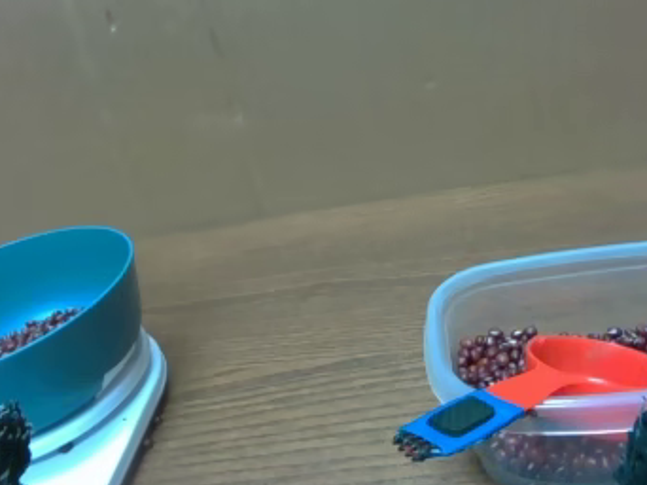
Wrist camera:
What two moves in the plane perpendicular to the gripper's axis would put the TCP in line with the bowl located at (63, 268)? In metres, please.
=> To center the bowl located at (63, 268) on the tool axis, the gripper moves 0.196 metres to the left and 0.149 metres down.
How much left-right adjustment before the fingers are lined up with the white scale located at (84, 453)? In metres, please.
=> About 0.141 metres to the left, I think.
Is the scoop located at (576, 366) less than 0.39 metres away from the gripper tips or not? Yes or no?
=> Yes
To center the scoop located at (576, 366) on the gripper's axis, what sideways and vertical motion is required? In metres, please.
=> Move the gripper 0.113 metres to the right and 0.109 metres down.
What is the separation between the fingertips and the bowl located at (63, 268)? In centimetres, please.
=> approx 40.0 centimetres
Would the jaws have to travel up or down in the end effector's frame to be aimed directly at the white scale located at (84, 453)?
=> You'd move down.
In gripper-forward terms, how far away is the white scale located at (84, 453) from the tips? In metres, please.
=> About 0.187 metres, forward only.
